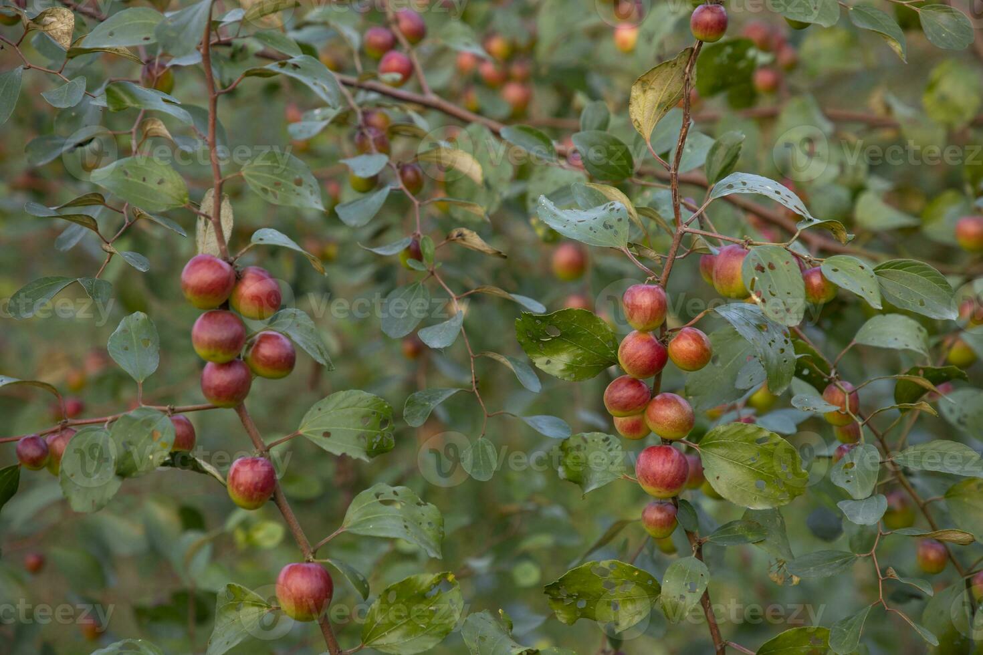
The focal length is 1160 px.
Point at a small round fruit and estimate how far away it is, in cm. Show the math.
Location: (303, 590)
Edges: (303, 563), (303, 619)
Size in the image = 619 − 563 = 56 px
Physical size ≈ 2.6 cm
Distance from the camera = focal length × physical size / size in the image = 1160 × 2.6 / 56 = 53.9 cm
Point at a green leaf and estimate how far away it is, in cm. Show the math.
Location: (604, 594)
Edges: (547, 595), (659, 593)
Size in the image = √((659 − 547)² + (595 − 593)²) = 112 px
Physical size ≈ 5.2 cm
Distance from the camera = focal length × physical size / size in the image = 1160 × 5.2 / 112 = 53.9 cm
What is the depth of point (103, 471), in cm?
51.9
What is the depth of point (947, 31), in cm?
56.8
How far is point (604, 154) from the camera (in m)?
0.623
